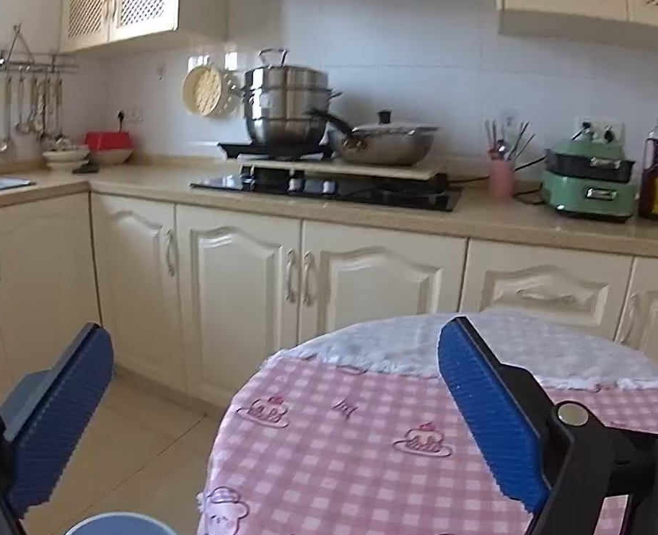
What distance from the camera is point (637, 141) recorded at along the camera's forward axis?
1214 millimetres

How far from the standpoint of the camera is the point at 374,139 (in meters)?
1.159

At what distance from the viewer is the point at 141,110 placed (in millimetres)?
1908

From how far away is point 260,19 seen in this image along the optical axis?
1.574 m

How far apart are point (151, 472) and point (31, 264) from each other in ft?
2.485

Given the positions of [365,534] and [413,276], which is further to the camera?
[413,276]

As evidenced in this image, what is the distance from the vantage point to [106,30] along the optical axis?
149.3 cm

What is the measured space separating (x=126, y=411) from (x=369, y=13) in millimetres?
1693

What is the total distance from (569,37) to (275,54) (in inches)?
38.49

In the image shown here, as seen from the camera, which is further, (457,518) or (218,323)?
(218,323)

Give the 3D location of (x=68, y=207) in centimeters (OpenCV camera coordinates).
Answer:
(-87.4, -18.1, 130.9)

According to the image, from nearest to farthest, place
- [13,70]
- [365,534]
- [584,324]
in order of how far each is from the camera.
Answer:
[365,534]
[584,324]
[13,70]

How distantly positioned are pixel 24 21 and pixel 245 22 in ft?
3.333

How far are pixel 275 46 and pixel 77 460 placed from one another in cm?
165.9

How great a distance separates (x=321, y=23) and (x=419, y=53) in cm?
39.7

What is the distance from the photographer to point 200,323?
4.406 feet

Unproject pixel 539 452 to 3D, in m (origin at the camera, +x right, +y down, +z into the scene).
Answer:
(0.041, 0.037, 0.074)

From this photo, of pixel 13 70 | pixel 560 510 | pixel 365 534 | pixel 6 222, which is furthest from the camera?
pixel 13 70

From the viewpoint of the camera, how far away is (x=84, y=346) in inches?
3.79

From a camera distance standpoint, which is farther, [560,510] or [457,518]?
[457,518]

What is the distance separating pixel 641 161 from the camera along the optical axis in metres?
1.203

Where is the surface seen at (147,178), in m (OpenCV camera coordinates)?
(-0.626, -0.299, 1.432)

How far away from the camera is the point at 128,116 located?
6.379 feet
